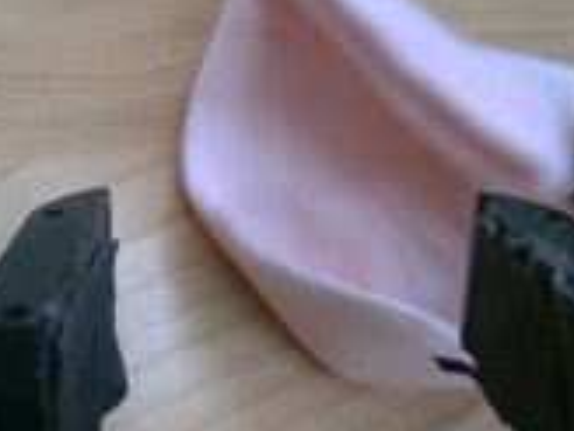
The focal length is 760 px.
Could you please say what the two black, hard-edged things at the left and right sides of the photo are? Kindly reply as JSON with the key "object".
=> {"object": "gripper jaws"}
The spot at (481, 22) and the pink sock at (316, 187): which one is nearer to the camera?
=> pink sock at (316, 187)
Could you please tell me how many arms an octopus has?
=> An octopus has eight arms.
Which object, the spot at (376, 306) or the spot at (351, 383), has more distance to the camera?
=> spot at (351, 383)
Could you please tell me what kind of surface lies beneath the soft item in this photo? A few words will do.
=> A light wooden surface
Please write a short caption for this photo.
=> Pink fabric item between gripper jaws
